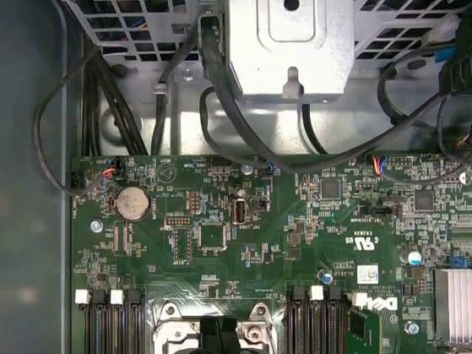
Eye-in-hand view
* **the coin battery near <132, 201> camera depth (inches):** 8.0
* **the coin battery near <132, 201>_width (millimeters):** 20
